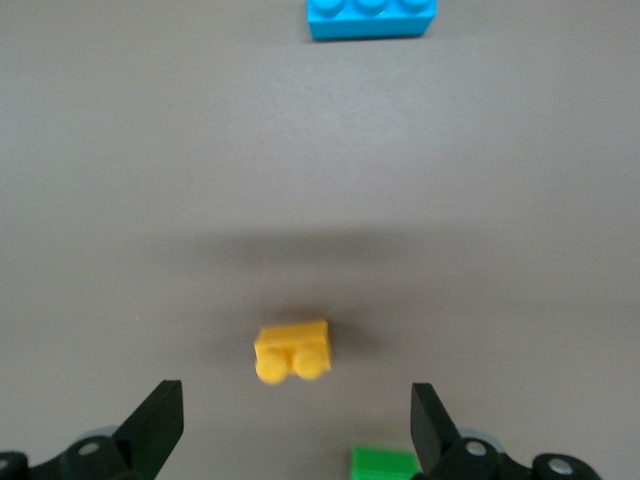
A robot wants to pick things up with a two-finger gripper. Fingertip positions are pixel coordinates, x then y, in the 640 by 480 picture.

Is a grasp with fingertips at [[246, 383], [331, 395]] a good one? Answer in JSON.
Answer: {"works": false, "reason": "misses"}

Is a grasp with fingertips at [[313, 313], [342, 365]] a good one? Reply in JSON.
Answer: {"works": true}

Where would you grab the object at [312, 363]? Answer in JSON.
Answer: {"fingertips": [[287, 315], [303, 381]]}

